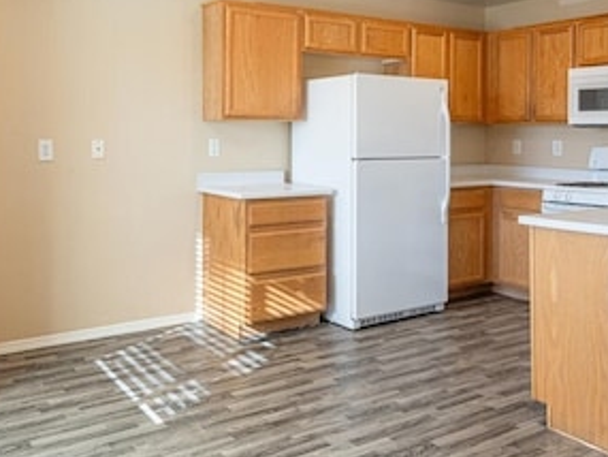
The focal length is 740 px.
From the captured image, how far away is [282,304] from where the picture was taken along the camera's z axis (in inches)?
184

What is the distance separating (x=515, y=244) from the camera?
563cm

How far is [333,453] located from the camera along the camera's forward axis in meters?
2.86

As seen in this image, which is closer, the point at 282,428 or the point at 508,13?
the point at 282,428

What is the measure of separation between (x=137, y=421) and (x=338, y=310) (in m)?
1.98

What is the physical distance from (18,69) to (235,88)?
131 centimetres

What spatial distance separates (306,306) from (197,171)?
116 centimetres

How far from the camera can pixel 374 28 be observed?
5413mm

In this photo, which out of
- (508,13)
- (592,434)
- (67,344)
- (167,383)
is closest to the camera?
(592,434)

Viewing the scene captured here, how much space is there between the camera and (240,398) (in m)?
3.51

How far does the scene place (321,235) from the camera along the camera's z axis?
15.9 feet

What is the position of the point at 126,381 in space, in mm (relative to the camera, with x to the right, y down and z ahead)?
(-904, 780, 3783)

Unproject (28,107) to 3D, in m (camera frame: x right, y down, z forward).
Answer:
(-1.60, -0.70, 4.32)

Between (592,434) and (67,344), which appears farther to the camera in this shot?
(67,344)

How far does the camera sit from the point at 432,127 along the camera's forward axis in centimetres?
515

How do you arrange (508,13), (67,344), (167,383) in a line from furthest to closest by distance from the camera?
(508,13)
(67,344)
(167,383)

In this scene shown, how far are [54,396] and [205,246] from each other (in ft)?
5.44

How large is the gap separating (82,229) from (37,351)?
0.77 m

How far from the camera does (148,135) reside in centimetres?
476

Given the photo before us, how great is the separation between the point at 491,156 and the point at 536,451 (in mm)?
4113

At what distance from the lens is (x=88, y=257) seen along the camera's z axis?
15.0 ft

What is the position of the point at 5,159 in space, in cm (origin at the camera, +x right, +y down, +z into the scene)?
(-171, -40, 426)
